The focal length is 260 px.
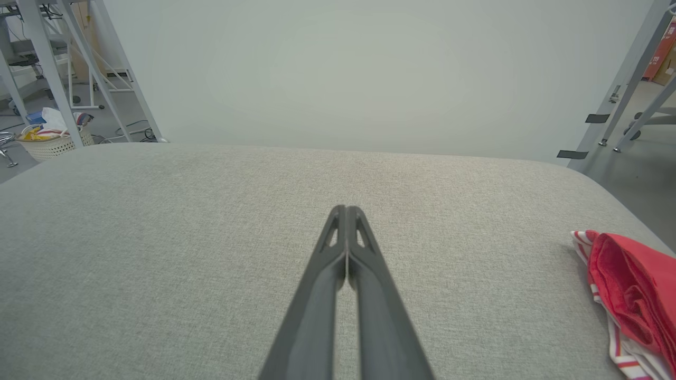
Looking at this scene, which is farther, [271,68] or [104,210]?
[271,68]

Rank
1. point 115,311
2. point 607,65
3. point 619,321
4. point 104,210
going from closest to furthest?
point 619,321, point 115,311, point 104,210, point 607,65

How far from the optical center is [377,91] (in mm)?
610

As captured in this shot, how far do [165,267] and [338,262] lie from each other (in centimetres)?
27.0

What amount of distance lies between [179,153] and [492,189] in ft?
1.765

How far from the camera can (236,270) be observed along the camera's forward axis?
0.263 meters

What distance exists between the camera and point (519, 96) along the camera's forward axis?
556mm

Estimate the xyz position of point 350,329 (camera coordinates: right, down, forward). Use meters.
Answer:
(0.011, 0.119, 0.216)

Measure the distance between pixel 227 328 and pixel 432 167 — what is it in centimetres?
36.1

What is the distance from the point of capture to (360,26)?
53.6 centimetres

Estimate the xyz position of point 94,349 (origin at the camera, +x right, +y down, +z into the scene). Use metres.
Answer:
(-0.209, 0.139, 0.210)

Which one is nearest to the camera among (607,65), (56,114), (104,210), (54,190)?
(104,210)

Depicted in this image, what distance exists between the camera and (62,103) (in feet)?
3.178

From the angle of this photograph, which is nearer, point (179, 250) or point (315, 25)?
point (179, 250)

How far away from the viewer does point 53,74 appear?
91.6 centimetres

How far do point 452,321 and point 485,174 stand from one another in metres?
0.268

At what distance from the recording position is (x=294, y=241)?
0.289m

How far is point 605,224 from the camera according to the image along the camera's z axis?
0.318 metres

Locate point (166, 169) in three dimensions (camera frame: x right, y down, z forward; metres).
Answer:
(-0.287, -0.031, 0.430)

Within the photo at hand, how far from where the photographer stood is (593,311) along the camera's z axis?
224mm

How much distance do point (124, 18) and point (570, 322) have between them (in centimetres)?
99.9

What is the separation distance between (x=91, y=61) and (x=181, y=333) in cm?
157.2

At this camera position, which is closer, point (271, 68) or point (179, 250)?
point (179, 250)
